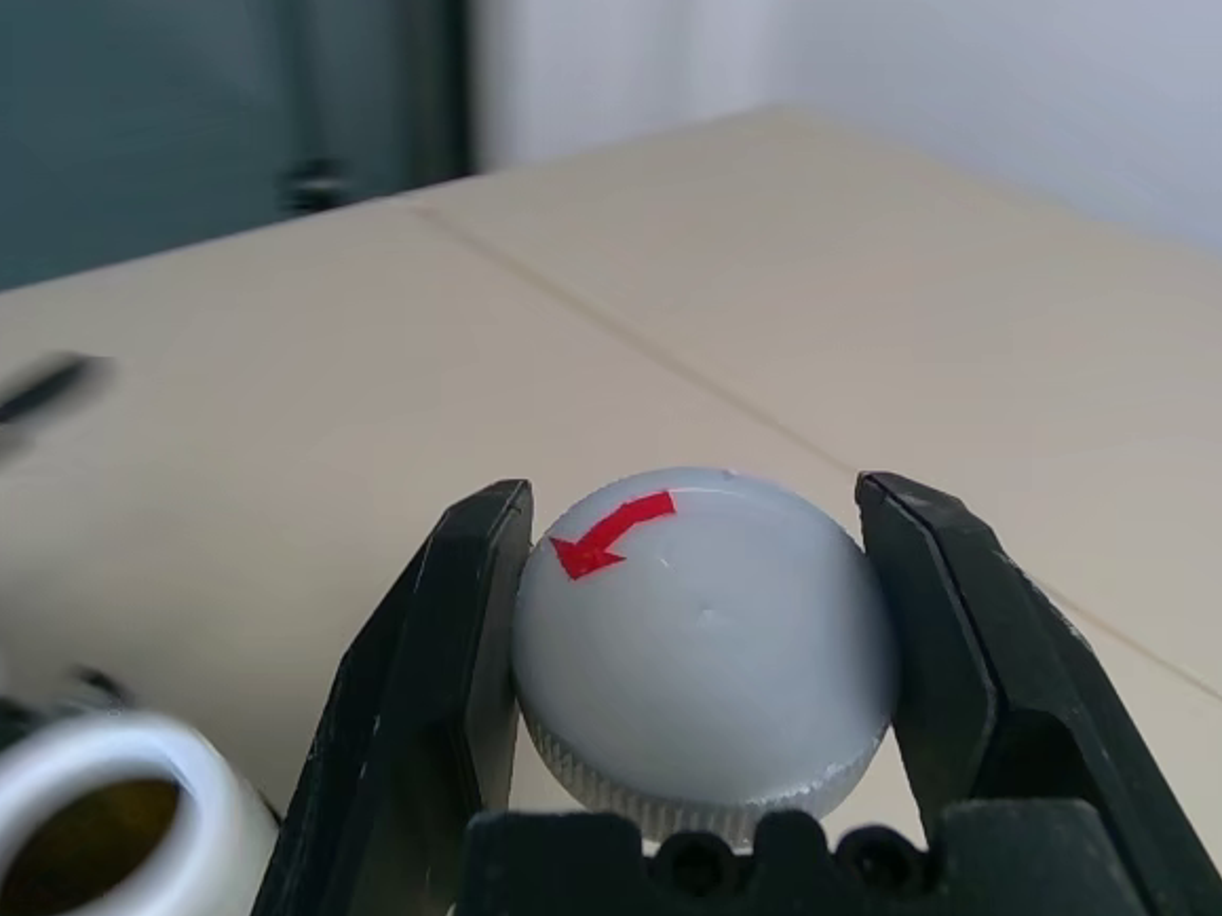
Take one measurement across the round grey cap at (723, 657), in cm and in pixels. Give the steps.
Real size ≈ 4.8 cm
Edge pixels: (513, 640), (894, 671)
Size in the image = √((894 - 513)² + (671 - 640)²) = 382 px
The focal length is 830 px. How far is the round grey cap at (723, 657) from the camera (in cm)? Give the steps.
Depth = focal length × real size / size in the image = 830 × 4.8 / 382 = 10.4 cm
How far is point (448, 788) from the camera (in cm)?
8.1
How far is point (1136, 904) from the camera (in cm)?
5.7
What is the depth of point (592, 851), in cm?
6.1
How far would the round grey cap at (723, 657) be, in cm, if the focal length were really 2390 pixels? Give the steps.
Depth = focal length × real size / size in the image = 2390 × 4.8 / 382 = 30.0 cm
